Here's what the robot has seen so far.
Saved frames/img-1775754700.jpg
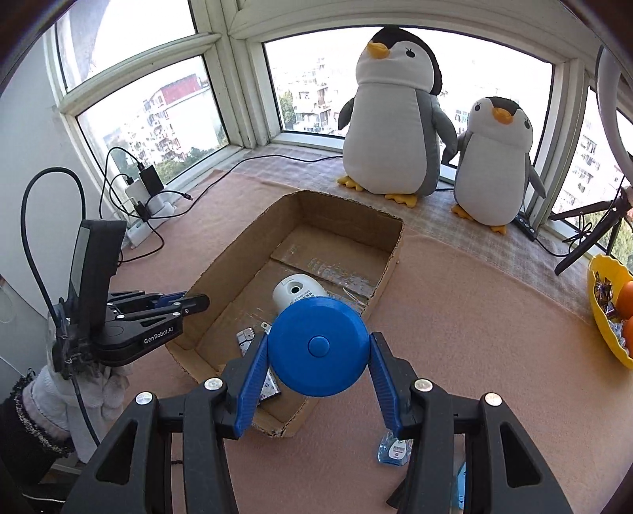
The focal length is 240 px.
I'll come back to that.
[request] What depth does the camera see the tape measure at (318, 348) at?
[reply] roughly 10.8cm
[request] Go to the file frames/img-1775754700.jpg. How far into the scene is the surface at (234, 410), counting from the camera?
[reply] roughly 6.8cm
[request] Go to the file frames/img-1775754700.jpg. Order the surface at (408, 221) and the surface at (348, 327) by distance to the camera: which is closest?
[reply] the surface at (348, 327)
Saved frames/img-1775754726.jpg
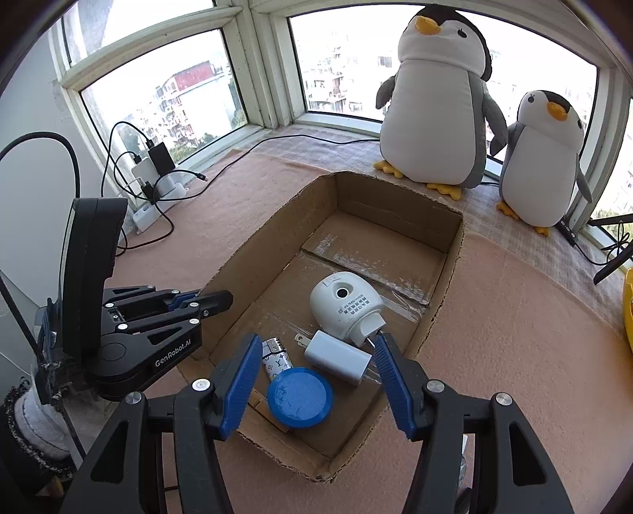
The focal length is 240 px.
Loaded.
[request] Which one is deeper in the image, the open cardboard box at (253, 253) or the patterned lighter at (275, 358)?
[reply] the open cardboard box
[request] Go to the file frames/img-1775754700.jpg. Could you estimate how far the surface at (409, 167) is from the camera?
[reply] roughly 33.7cm
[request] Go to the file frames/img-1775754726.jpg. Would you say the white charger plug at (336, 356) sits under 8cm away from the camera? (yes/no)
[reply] no
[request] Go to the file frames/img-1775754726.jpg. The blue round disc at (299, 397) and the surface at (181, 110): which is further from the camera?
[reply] the surface at (181, 110)
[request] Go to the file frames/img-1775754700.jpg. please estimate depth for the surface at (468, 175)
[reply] roughly 29.9cm
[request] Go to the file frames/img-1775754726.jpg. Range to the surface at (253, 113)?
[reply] roughly 52.4cm
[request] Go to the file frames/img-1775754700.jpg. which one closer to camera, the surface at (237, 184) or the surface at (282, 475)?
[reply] the surface at (282, 475)
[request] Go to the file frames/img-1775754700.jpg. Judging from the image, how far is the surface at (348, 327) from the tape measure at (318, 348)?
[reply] roughly 1.7cm
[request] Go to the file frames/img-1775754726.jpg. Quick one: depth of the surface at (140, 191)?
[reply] roughly 37.2cm
